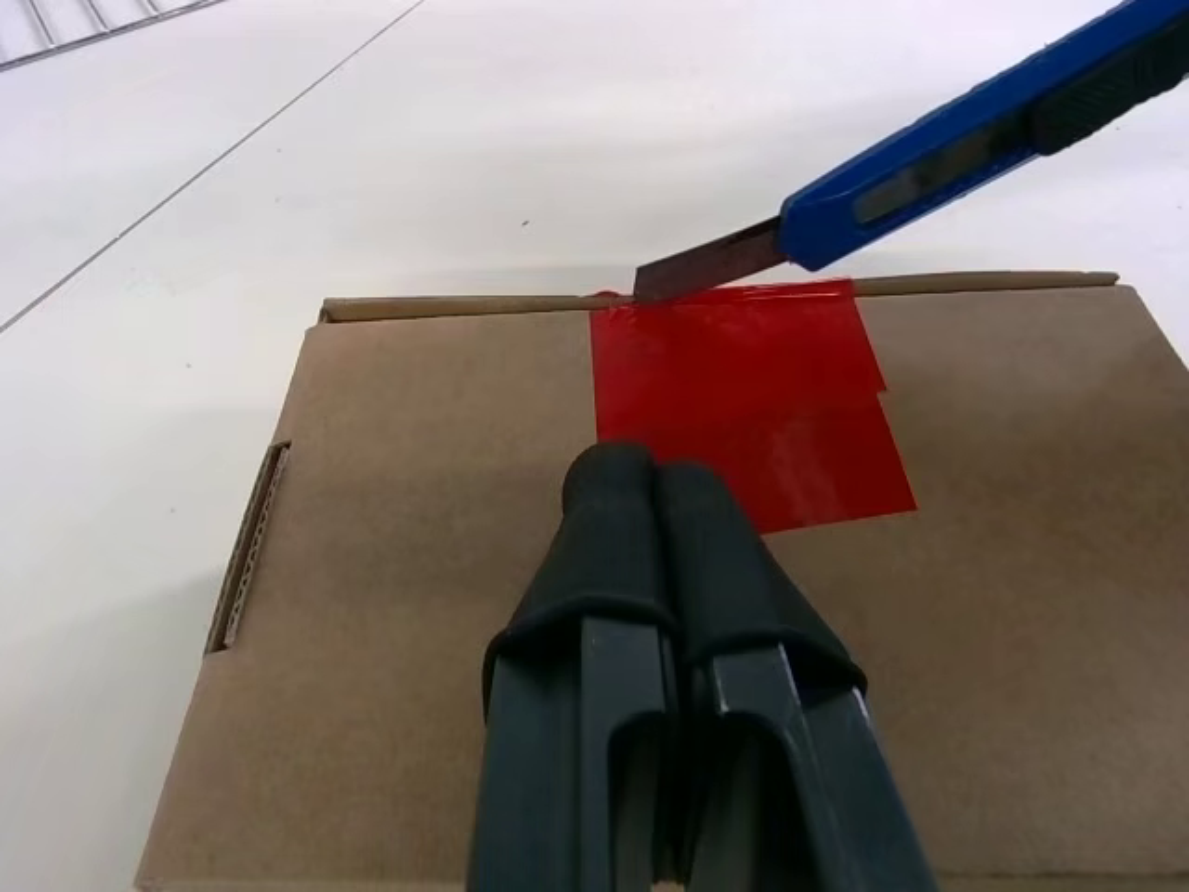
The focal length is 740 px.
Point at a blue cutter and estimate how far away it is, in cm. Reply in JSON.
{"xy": [1067, 91], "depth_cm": 10.4}
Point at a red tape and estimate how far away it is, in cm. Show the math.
Position in the image: (753, 381)
Endpoints: (598, 432), (881, 389)
Size in pixels = √((881 - 598)² + (432 - 389)²) = 286 px
Real size ≈ 4.9 cm
Depth = focal length × real size / size in pixels = 740 × 4.9 / 286 = 12.7 cm
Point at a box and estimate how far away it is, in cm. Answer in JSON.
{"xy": [1013, 612], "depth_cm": 10.0}
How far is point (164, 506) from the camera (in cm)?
18.3
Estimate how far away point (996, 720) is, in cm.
9.0
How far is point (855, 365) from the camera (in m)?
0.130
